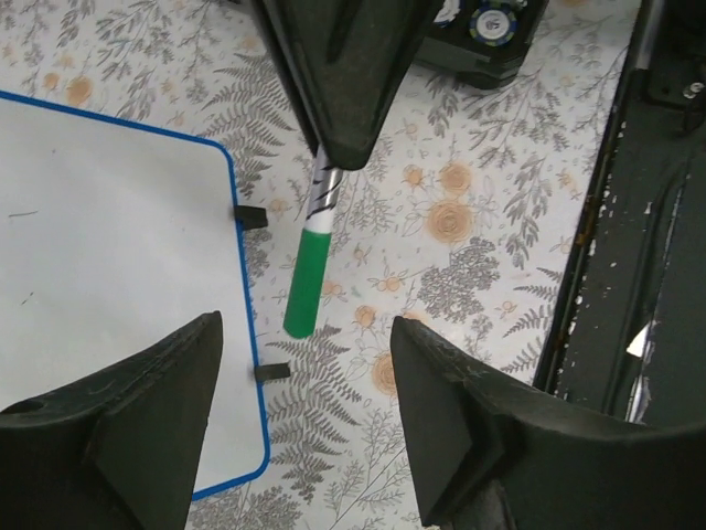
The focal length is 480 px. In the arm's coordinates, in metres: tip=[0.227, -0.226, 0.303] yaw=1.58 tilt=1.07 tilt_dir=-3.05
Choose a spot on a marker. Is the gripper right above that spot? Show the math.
Marker: pixel (308, 276)
Going straight down, the gripper lands at: (315, 335)
Error right in the image ≈ -0.002 m
Error up in the image ≈ 0.021 m
Image right, in the arm's axes = (cos(yaw), sin(yaw)) = (cos(1.58), sin(1.58)) = (-0.009, 1.000)
Image up, in the arm's axes = (-sin(yaw), cos(yaw)) = (-1.000, -0.009)
Move = error right × image right + error up × image up = -0.002 × (-0.009, 1.000) + 0.021 × (-1.000, -0.009) = (-0.021, -0.002) m
Target = tip + move = (0.227, -0.226) + (-0.021, -0.002) = (0.206, -0.228) m
Distance to move = √((-0.021)² + (-0.002)²) = 0.021 m
Lined up (within 0.02 m)? 0.021 ≥ 0.02, so no
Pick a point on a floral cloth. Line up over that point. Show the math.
Floral cloth: pixel (457, 221)
Going straight down, the gripper lands at: (315, 335)
Error right in the image ≈ 0.098 m
Error up in the image ≈ 0.118 m
Image right, in the arm's axes = (cos(yaw), sin(yaw)) = (cos(1.58), sin(1.58)) = (-0.009, 1.000)
Image up, in the arm's axes = (-sin(yaw), cos(yaw)) = (-1.000, -0.009)
Move = error right × image right + error up × image up = 0.098 × (-0.009, 1.000) + 0.118 × (-1.000, -0.009) = (-0.119, 0.097) m
Target = tip + move = (0.227, -0.226) + (-0.119, 0.097) = (0.108, -0.129) m
Distance to move = √((-0.119)² + 0.097²) = 0.154 m
Lined up already (within 0.02 m)? 0.154 ≥ 0.02, so no
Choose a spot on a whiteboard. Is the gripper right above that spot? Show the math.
Whiteboard: pixel (104, 265)
Going straight down, the gripper lands at: (315, 335)
Error right in the image ≈ -0.171 m
Error up in the image ≈ 0.058 m
Image right, in the arm's axes = (cos(yaw), sin(yaw)) = (cos(1.58), sin(1.58)) = (-0.009, 1.000)
Image up, in the arm's axes = (-sin(yaw), cos(yaw)) = (-1.000, -0.009)
Move = error right × image right + error up × image up = -0.171 × (-0.009, 1.000) + 0.058 × (-1.000, -0.009) = (-0.056, -0.172) m
Target = tip + move = (0.227, -0.226) + (-0.056, -0.172) = (0.171, -0.398) m
Distance to move = √((-0.056)² + (-0.172)²) = 0.181 m
Lined up (within 0.02 m)? 0.181 ≥ 0.02, so no
